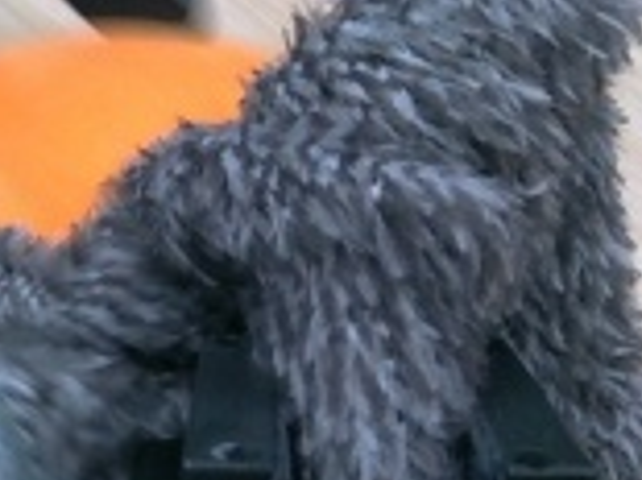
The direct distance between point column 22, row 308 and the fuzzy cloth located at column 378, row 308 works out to 4.0 centimetres.
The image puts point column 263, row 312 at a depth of 8.4 centimetres.
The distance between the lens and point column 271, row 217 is 8.3 centimetres.
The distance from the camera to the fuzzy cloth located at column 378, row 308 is 8.1 centimetres.
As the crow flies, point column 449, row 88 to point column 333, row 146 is 1.2 centimetres.
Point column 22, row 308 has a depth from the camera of 9.5 centimetres.
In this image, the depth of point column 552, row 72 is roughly 8.7 centimetres.
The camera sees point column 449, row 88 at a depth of 8.4 centimetres.
